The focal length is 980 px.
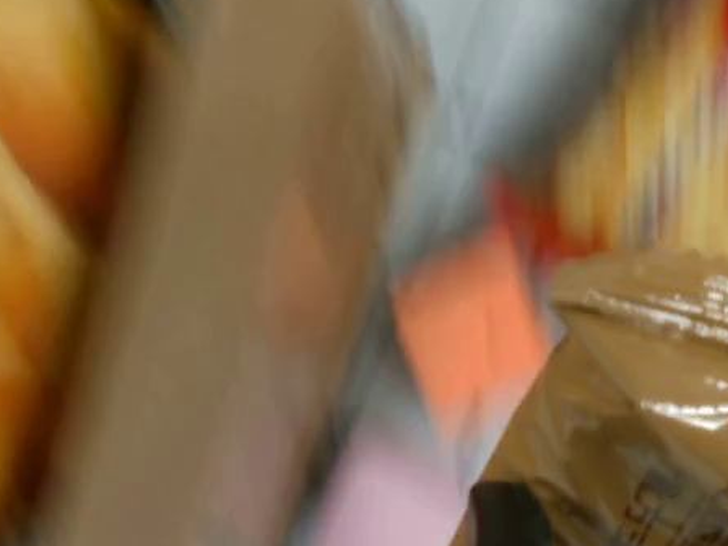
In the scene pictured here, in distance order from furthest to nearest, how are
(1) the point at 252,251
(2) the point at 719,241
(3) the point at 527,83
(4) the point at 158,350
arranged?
(3) the point at 527,83, (2) the point at 719,241, (1) the point at 252,251, (4) the point at 158,350

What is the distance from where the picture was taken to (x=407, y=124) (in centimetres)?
28.9

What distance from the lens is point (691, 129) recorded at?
241 millimetres

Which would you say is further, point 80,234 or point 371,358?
point 371,358

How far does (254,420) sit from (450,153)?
0.113m

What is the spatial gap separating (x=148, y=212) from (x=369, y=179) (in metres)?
0.109

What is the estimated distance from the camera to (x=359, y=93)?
23.9 centimetres

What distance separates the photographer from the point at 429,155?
307 mm

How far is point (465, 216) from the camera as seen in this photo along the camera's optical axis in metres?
0.304

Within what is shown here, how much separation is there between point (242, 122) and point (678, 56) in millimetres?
118

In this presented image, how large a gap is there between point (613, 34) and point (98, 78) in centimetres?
15.8

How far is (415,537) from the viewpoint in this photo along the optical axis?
0.272 m

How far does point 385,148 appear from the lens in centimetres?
27.6

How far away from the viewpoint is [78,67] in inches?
8.02

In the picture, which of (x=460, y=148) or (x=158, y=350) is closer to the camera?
(x=158, y=350)

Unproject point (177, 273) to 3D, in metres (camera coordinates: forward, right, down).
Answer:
(0.177, -0.034, 0.000)

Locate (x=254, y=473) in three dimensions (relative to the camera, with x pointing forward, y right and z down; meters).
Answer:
(0.253, -0.029, 0.052)
